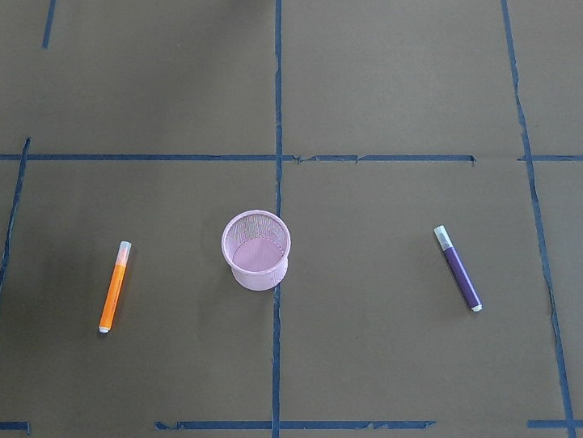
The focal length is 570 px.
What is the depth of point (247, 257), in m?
0.834
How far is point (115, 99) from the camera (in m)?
0.934
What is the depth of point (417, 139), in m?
0.910
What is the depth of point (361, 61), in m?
0.967
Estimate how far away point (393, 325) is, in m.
0.804
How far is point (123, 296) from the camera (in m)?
0.815
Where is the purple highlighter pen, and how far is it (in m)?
(457, 268), 0.826 m
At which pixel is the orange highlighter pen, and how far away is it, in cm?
(111, 302), 80.3 cm
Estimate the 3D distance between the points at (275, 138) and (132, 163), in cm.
23.0
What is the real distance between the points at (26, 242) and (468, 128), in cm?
71.4
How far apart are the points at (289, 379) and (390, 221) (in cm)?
27.9
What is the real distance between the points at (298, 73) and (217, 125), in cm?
16.5
